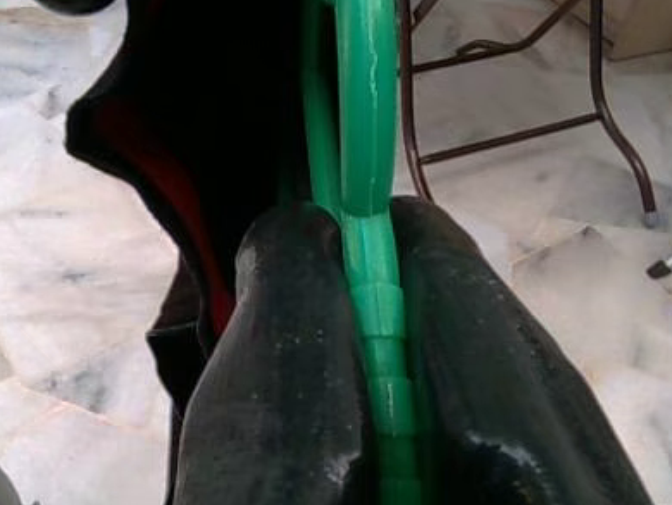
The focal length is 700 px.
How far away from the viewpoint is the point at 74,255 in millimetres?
1107

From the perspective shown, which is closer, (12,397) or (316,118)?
(316,118)

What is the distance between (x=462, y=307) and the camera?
0.224 ft

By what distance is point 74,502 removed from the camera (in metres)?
0.838

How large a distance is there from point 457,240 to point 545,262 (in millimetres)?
1174

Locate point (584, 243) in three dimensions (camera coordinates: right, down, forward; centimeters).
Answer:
(43.3, -1.3, 124.9)

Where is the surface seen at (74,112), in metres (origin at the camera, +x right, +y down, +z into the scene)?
(-0.043, -0.023, 0.111)

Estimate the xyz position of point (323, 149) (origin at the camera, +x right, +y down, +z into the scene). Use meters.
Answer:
(-0.002, -0.015, 0.101)

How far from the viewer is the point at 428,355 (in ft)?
0.216

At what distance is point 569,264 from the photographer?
3.966ft

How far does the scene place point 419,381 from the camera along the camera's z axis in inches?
2.59

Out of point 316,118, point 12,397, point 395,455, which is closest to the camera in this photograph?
point 395,455

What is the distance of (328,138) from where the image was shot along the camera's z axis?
10.1 cm

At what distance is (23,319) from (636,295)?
98.0cm

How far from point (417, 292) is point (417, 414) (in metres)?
0.013

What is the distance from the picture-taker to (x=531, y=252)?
1.217 meters

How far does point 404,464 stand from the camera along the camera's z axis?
0.217 ft

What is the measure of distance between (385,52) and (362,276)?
25 mm

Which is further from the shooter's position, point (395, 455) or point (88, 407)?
point (88, 407)

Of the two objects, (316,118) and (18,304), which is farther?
(18,304)

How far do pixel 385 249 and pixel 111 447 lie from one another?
0.910m

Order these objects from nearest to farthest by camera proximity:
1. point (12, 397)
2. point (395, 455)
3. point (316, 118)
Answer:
point (395, 455) → point (316, 118) → point (12, 397)
